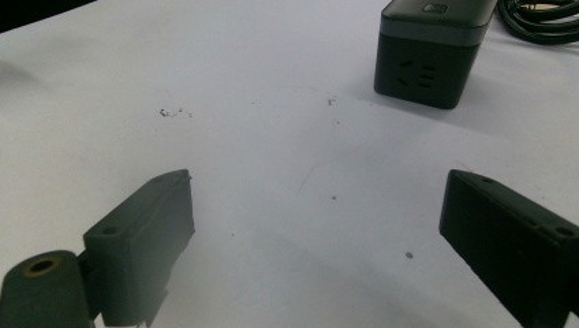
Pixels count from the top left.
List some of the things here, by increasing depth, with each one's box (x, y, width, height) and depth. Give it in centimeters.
- black power strip: [374, 0, 123, 109], 18.0 cm
- black coiled cable: [497, 0, 82, 45], 23.5 cm

